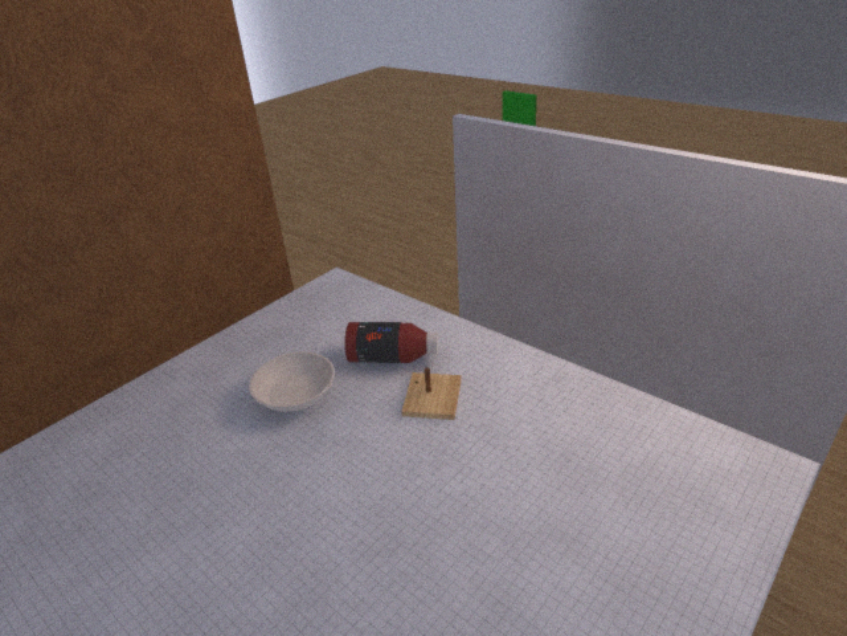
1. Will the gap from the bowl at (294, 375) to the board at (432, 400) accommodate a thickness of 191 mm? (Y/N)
N
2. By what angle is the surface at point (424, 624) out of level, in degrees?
0°
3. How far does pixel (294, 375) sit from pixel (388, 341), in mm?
132 mm
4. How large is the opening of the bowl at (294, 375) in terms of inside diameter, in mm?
100 mm
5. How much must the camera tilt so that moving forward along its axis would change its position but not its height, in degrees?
34°
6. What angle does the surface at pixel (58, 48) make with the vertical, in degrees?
0°
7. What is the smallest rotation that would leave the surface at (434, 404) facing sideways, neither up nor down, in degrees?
90°
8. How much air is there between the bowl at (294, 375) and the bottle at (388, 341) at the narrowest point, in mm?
25 mm
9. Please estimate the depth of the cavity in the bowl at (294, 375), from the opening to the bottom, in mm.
23 mm
